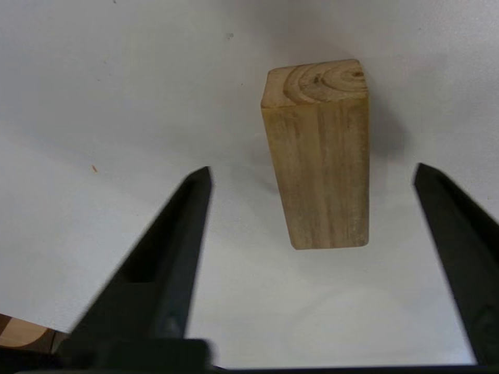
Question: Do you know how wide one of the arched building blocks is? A rough figure will do.
Answer: Approximately 3 cm

Question: what depth is the arched building blocks at
A rough figure will do.
Answer: Approximately 10 cm

Question: Could you tell me how long one of the arched building blocks is in the real world? A rough figure will do.
Answer: Approximately 6 cm

